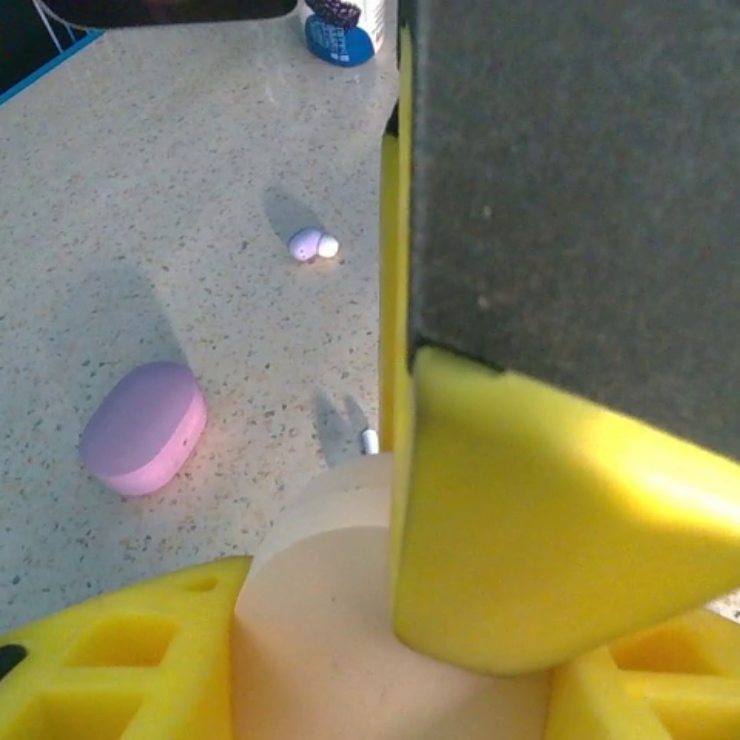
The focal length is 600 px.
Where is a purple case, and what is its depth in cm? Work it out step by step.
Position in the image: (142, 427)
Edge pixels: (105, 485), (187, 369)
Size in pixels = √((187 - 105)² + (485 - 369)²) = 142 px
Real size ≈ 5.9 cm
Distance = focal length · real size / size in pixels = 600 · 5.9 / 142 = 24.9 cm
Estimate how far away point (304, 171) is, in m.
0.388
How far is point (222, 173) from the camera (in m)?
0.395
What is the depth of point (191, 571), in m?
0.081
